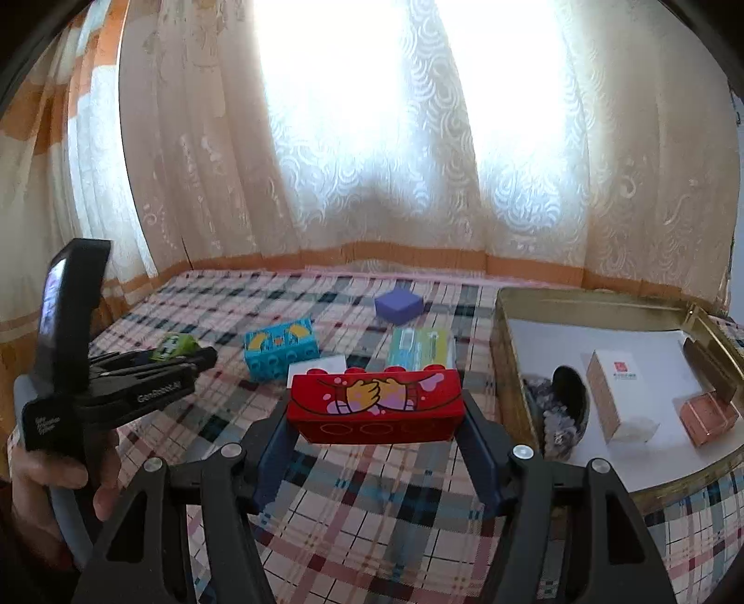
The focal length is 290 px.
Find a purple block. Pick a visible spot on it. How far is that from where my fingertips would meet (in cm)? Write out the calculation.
Where the fingertips would meet: at (377, 398), depth ≈ 12.9 cm
Purple block: at (396, 307), depth ≈ 28.7 cm
Ahead = object depth − fingertip depth = 28.7 − 12.9 = 15.8 cm
Right of the fingertips ≈ 2.0 cm
Down from the fingertips ≈ -4.9 cm
Distance = √(ahead² + right² + down²) = √(15.8² + 2.0² + (-4.9)²) = 16.7 cm
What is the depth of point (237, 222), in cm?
43.7
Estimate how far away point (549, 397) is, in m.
0.148
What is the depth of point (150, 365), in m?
0.137
